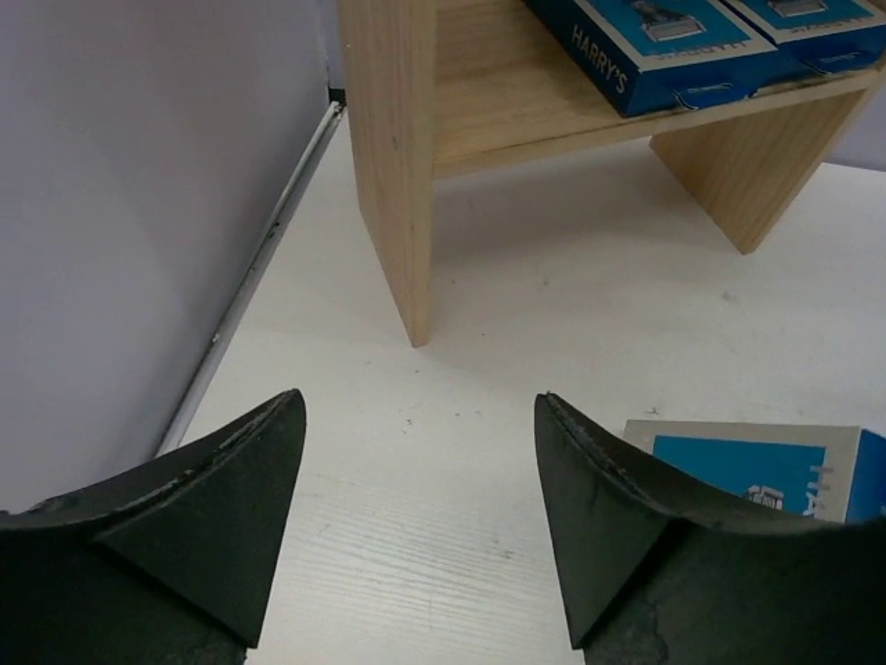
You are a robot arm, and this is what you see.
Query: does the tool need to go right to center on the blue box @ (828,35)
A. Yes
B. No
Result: A
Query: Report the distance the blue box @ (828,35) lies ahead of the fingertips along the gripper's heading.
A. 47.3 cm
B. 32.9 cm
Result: B
